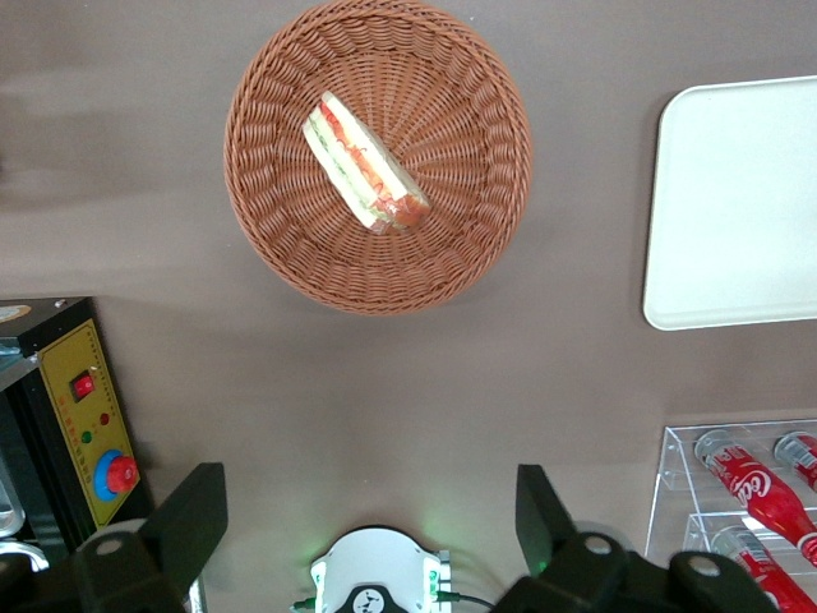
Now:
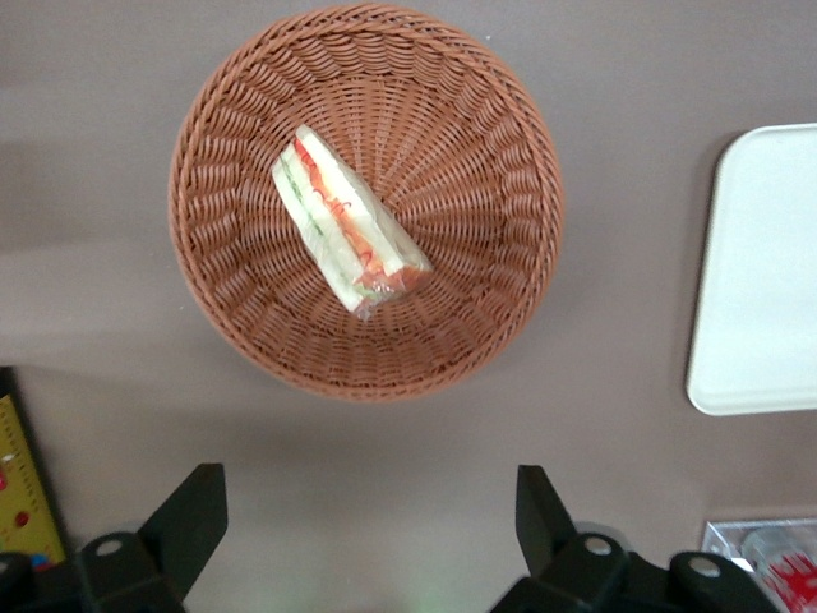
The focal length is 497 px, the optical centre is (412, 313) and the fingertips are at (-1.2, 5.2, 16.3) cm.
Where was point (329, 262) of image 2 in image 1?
[351, 192]
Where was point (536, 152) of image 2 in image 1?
[509, 108]
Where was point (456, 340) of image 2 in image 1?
[450, 265]
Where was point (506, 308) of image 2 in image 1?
[489, 236]
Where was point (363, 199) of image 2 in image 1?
[375, 145]
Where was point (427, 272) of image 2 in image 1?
[426, 208]
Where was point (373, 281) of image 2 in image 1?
[385, 205]
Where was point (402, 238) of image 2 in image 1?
[406, 178]
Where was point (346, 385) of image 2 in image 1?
[363, 301]
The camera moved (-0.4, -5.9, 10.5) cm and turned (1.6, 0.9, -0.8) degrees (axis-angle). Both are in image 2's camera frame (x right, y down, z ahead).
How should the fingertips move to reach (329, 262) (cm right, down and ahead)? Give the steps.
Match in image 1: (351, 192)
Lens distortion: small
Without the rotation = (351, 192) rotated by (-1.6, -0.9, 0.8) degrees = (345, 205)
Disparity in y = 205 - 262 = -57 px
Pixels from centre = 205 - 313 = -108 px
Depth = (focal length * move down - pixels from centre * move ahead) / disparity = (497 * (-5.9) - (-108) * 10.5) / (-57) = (-2932.3 - (-1134)) / (-57) = -1798.3 / (-57) = 31.5 cm
Right of the camera = (x - centre x) * depth / focal length = (329 - 412) * 31.5 / 497 = -5.3 cm
Down from the camera = (y - centre y) * depth / focal length = (262 - 313) * 31.5 / 497 = -3.2 cm
From the fingertips = (right, down, depth) - fingertips = (-5.3, -3.2, 31.5) - (-1.2, 5.2, 16.3) = (-4.1, -8.4, 15.2) cm
Would closing now pinch that exact spot? no
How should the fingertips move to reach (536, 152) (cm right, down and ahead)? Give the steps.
Match in image 1: (509, 108)
Lens distortion: small
Without the rotation = (509, 108) rotated by (-1.6, -0.9, 0.8) degrees = (503, 126)
Disparity in x = 503 - 536 = -33 px
Pixels from centre = 503 - 412 = 91 px
Depth = (focal length * move right - pixels from centre * move ahead) / disparity = (497 * (-0.4) - 91 * 10.5) / (-33) = (-198.8 - 955.5) / (-33) = -1154.3 / (-33) = 35.0 cm
Right of the camera = (x - centre x) * depth / focal length = (536 - 412) * 35.0 / 497 = 8.7 cm
Down from the camera = (y - centre y) * depth / focal length = (152 - 313) * 35.0 / 497 = -11.3 cm
From the fingertips = (right, down, depth) - fingertips = (8.7, -11.3, 35.0) - (-1.2, 5.2, 16.3) = (9.9, -16.5, 18.7) cm
Would closing now pinch that exact spot? no
